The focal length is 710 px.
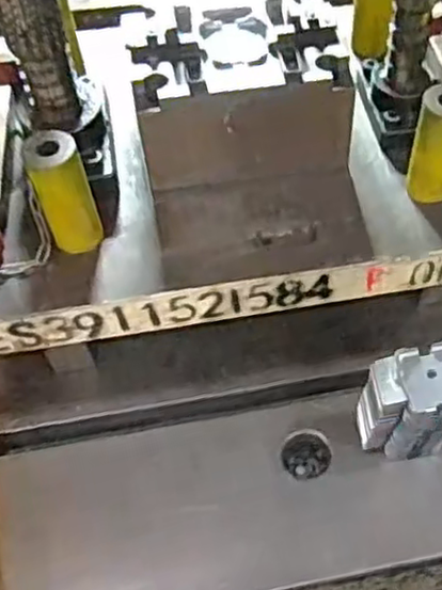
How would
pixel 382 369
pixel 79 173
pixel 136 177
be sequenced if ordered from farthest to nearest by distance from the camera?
pixel 136 177
pixel 79 173
pixel 382 369

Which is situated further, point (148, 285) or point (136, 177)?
point (136, 177)

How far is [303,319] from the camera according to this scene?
703 millimetres

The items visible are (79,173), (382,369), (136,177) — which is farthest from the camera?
(136,177)

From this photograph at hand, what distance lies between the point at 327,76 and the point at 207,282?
7.53 inches

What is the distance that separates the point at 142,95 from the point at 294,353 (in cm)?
27.8

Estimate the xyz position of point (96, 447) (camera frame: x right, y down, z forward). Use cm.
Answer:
(-11.1, 14.1, 65.4)

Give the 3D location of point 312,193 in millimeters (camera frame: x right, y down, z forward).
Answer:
(84, -90, 640)

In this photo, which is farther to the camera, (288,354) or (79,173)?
(288,354)

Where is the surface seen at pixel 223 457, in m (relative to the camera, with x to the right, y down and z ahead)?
(0.003, 0.153, 0.658)

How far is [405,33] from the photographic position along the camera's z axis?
62.3 cm

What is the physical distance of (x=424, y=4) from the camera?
1.932ft

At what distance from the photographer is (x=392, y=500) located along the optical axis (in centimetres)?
60.4

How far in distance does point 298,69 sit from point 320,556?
16.03 inches

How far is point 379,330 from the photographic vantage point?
0.70 metres

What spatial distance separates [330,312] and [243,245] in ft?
0.46

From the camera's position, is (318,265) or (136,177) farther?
(136,177)

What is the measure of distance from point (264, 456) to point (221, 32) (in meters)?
0.37

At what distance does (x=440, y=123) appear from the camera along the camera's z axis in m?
0.57

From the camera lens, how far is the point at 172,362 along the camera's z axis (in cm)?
69.2

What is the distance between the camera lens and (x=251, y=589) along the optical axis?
58.5 centimetres

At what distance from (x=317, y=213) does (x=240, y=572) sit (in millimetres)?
320

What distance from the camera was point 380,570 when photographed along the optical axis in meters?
0.58
